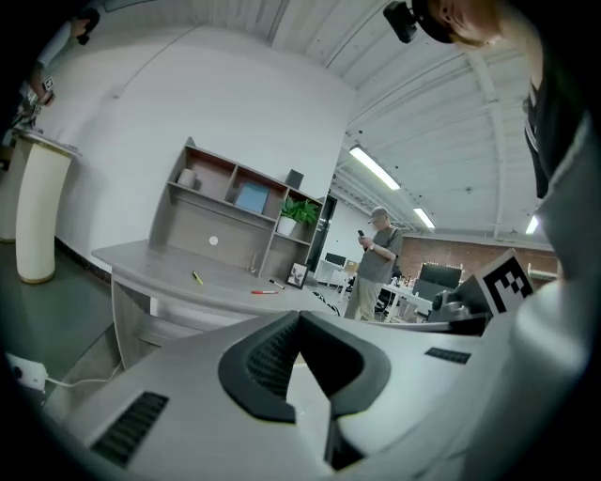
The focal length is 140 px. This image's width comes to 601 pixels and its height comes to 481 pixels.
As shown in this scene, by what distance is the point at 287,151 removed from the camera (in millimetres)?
893

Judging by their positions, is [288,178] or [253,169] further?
[288,178]

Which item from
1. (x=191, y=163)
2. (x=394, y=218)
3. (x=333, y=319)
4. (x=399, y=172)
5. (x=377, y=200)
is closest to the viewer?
(x=333, y=319)

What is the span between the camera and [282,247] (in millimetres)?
935

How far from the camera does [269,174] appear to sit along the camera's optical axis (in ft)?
2.833

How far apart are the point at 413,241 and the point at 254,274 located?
5.470 m

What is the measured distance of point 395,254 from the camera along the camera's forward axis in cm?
127.0

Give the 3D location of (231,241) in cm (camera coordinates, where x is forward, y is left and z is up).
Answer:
(80.4, 40.5, -2.9)

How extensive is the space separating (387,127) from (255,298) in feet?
8.217

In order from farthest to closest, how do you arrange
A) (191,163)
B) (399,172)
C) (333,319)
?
(399,172), (191,163), (333,319)

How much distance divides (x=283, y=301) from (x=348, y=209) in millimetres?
4303

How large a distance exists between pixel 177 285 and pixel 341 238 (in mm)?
4276

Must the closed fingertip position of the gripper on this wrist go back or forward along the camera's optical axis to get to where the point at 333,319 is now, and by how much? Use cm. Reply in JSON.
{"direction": "back", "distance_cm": 2.3}

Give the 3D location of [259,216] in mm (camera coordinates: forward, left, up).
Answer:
(757, 215, 113)

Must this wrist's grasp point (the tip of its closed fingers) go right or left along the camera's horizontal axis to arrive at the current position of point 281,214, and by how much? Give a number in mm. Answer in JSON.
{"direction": "left", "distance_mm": 107}

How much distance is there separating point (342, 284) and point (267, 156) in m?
4.292

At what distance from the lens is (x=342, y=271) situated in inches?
126.67

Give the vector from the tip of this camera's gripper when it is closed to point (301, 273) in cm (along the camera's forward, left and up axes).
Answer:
(72.7, -1.0, -16.9)

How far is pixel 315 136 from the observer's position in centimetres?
96.5

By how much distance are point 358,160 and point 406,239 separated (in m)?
3.780

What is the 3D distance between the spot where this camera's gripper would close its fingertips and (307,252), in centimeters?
76.4

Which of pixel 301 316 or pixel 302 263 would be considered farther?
pixel 302 263

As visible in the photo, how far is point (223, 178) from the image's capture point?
755 millimetres

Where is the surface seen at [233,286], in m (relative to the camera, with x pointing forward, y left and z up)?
(0.541, 0.272, -0.204)

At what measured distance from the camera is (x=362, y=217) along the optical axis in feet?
14.889

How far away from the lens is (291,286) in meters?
0.817

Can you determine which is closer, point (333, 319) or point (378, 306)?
point (333, 319)
